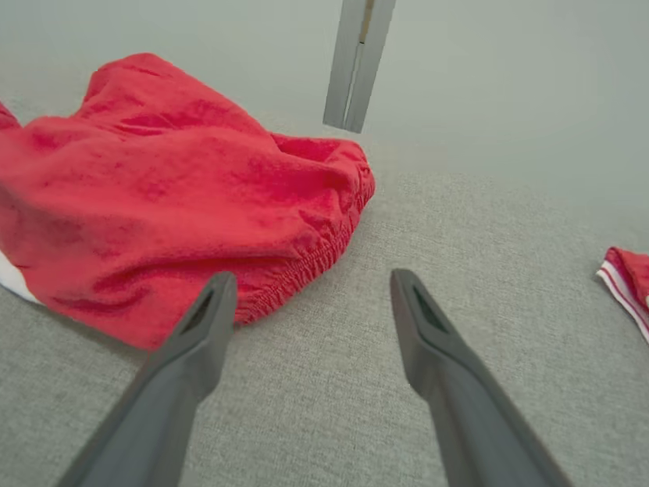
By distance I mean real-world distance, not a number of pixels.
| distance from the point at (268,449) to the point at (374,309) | 0.090 metres. |
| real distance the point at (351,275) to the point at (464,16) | 0.522 metres. |
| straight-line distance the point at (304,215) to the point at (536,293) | 0.160 metres. |
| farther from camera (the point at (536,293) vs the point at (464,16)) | The point at (464,16). |
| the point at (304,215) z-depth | 0.186 metres. |
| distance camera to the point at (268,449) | 0.151 metres. |
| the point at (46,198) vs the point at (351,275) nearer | The point at (46,198). |
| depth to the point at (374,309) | 0.211 metres. |
